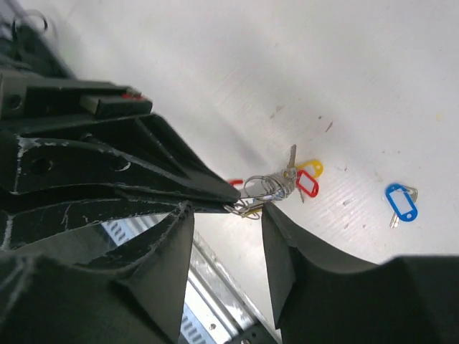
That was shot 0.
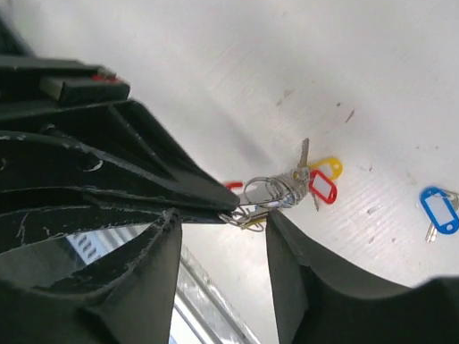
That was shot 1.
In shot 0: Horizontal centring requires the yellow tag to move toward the left.
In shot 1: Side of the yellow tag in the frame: right.
